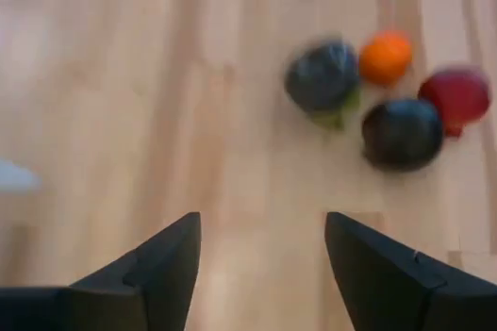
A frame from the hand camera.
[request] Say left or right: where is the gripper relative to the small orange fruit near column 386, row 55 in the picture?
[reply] Left
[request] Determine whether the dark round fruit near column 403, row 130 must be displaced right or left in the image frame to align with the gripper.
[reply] Left
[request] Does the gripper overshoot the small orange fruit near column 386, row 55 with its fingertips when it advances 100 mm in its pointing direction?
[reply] No
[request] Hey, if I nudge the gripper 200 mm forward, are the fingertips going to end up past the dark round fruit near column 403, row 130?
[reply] Yes
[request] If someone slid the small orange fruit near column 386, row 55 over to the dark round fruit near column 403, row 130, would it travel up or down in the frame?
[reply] Down
